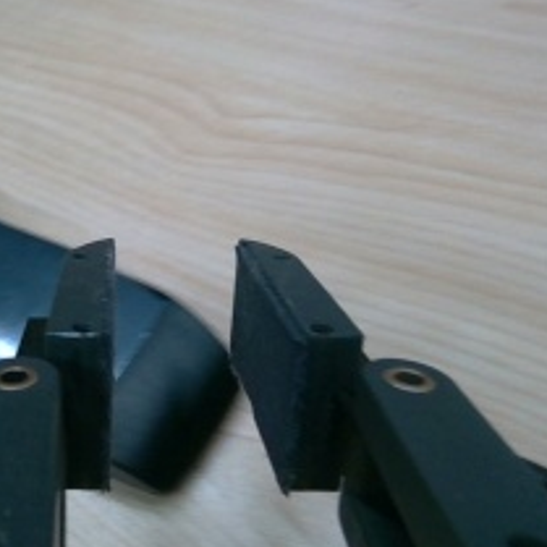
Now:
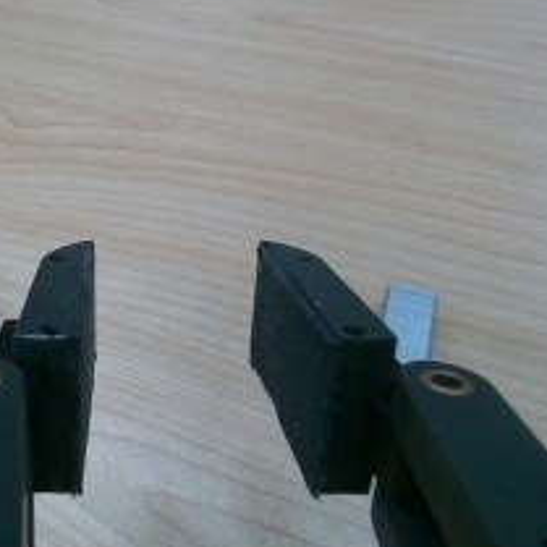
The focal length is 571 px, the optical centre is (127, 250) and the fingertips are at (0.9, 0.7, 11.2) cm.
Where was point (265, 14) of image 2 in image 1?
[522, 1]
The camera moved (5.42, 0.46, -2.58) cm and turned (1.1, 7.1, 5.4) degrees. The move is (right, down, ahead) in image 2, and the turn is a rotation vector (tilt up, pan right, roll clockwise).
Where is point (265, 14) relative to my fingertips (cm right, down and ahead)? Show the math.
Match in image 1: (522, 1)
Lens distortion: small
Without the rotation = (522, 1) rotated by (-1.1, -7.1, -5.4) degrees = (401, 1)
Shift in x = 401 - 265 = 136 px
Pixels from centre = 401 - 127 = 274 px
Depth = (focal length × move right - pixels from centre × move ahead) / shift = (571 × 5.42 - 274 × (-2.58)) / 136 = (3094.82 - (-706.92)) / 136 = 3801.74 / 136 = 28.0 cm
Right of the camera = (x - centre x) × depth / focal length = (265 - 127) × 28.0 / 571 = 6.8 cm
Down from the camera = (y - centre y) × depth / focal length = (14 - 250) × 28.0 / 571 = -11.6 cm
Offset = (right, down, depth) - fingertips = (6.8, -11.6, 28.0) - (0.9, 0.7, 11.2) = (5.9, -12.3, 16.8) cm
Between the fingers? no
